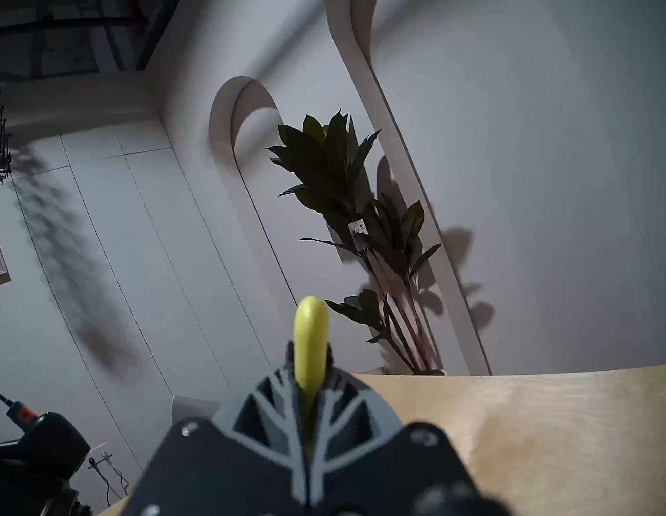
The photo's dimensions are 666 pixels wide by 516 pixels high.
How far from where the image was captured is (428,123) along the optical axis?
1.487 m

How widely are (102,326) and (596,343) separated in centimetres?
268.7

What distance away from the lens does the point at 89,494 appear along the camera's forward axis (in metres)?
1.593

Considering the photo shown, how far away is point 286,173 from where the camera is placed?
215.0 cm

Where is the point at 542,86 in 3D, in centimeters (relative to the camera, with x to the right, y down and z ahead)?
(78.6, -64.2, 115.3)

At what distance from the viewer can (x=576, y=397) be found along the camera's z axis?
321 millimetres

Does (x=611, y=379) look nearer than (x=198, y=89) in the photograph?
Yes

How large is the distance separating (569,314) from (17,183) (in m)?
3.153

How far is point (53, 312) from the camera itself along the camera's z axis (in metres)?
1.755

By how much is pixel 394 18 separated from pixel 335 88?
413 millimetres

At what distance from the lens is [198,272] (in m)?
2.455

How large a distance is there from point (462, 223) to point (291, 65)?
1148mm

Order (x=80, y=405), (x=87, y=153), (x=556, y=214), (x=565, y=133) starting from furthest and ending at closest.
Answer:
1. (x=87, y=153)
2. (x=80, y=405)
3. (x=556, y=214)
4. (x=565, y=133)

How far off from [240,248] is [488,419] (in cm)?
225.6

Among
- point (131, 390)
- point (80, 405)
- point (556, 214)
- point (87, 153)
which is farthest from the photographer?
point (87, 153)

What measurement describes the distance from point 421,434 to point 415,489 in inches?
0.63

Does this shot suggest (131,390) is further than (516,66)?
Yes

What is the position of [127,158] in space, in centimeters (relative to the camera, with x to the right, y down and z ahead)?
(-153.3, -76.3, 228.3)

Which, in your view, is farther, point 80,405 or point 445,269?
point 80,405

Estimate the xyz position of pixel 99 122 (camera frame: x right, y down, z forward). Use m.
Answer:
(-1.729, -1.037, 2.193)

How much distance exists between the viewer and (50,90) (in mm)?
1973

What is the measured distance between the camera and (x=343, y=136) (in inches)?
52.80

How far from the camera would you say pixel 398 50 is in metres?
1.462
